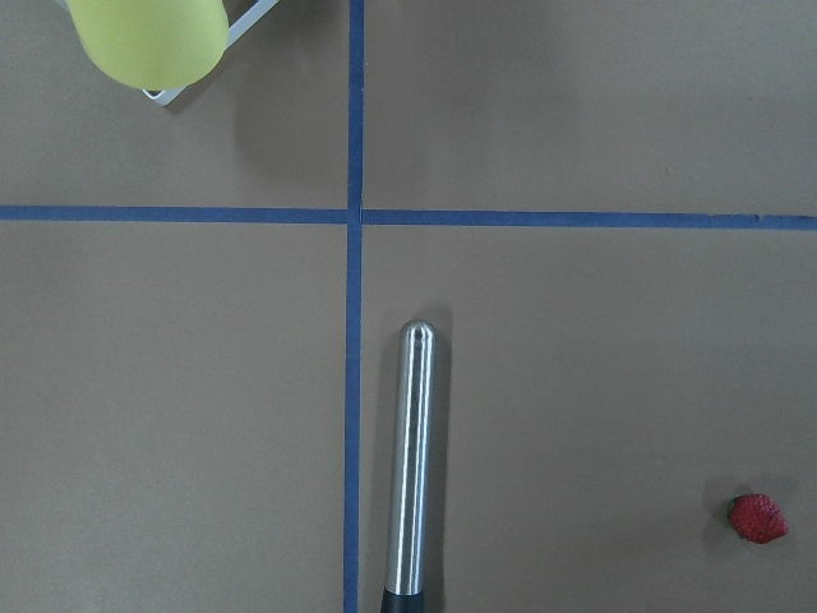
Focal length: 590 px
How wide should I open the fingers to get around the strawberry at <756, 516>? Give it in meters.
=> I'd estimate 0.029 meters.
